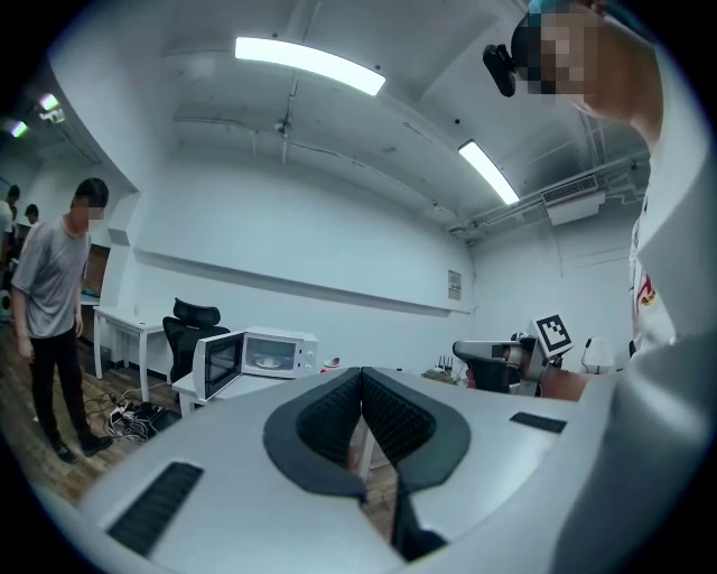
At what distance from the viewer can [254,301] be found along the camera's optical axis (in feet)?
5.78

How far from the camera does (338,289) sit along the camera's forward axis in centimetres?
205.5

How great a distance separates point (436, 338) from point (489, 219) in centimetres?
236.9

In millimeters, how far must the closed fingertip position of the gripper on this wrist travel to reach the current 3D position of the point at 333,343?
2100

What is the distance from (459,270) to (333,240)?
8.407ft

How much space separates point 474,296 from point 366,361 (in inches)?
105.06

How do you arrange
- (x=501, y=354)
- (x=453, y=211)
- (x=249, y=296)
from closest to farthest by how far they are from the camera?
(x=501, y=354) < (x=249, y=296) < (x=453, y=211)

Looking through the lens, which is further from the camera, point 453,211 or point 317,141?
point 453,211

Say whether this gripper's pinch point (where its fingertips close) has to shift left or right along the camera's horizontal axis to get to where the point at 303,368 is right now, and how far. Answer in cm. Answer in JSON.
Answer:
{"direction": "left", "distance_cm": 31.7}

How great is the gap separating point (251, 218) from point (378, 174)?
1689 mm

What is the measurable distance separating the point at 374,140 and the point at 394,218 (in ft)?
3.83

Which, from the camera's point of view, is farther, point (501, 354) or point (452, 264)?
point (452, 264)

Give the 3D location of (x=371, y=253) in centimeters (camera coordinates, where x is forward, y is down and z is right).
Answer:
(229.0, -45.8, 17.6)

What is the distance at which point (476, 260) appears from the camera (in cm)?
322.7

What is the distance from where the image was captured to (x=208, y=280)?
61.53 inches

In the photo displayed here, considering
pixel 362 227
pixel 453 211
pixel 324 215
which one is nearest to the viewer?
pixel 324 215

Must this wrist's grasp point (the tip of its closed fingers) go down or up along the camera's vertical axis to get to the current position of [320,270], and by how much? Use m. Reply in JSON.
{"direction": "up", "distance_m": 0.250}

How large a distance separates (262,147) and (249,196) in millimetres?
737

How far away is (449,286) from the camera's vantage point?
2.89 m

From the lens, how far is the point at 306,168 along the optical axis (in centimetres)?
204.7

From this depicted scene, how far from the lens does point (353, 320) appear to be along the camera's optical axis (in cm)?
222.6

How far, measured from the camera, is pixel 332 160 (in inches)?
77.38

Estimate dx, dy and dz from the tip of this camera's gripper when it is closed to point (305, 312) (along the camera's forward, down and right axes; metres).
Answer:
(1.877, 0.251, -0.654)

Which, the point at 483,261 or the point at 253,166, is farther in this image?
the point at 483,261

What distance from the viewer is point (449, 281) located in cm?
290.3

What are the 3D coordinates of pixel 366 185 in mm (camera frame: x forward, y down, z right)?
(2352, -1553, 127)

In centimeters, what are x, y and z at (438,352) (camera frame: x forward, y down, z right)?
(276.9, 118.0, 143.9)
